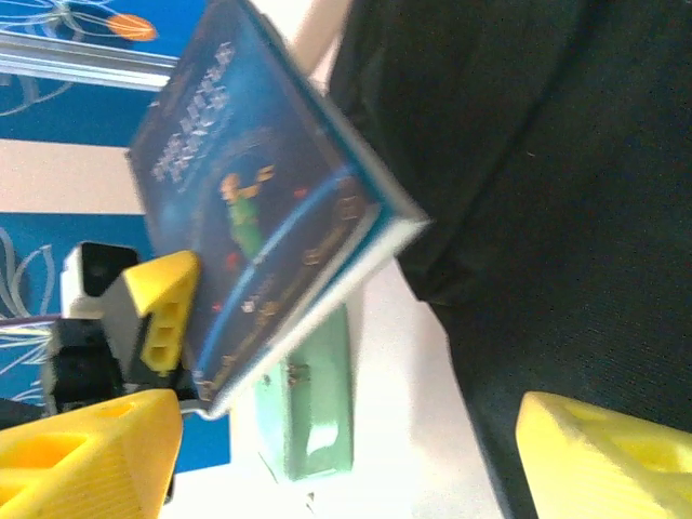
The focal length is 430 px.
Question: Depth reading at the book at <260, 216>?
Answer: 19cm

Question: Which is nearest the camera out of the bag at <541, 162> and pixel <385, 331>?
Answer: the bag at <541, 162>

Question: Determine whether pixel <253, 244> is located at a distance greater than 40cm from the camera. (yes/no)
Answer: no

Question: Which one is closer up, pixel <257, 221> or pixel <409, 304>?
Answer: pixel <257, 221>

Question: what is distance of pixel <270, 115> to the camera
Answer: 20cm

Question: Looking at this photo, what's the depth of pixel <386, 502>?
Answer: 46cm

